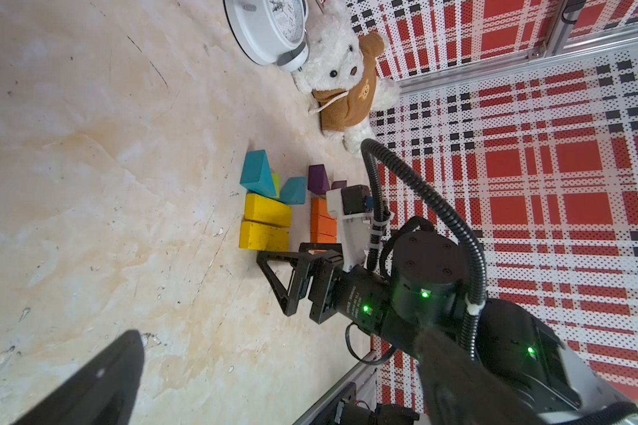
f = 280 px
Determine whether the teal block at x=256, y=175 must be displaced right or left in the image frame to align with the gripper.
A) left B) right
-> B
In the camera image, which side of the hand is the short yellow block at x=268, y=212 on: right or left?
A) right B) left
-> B
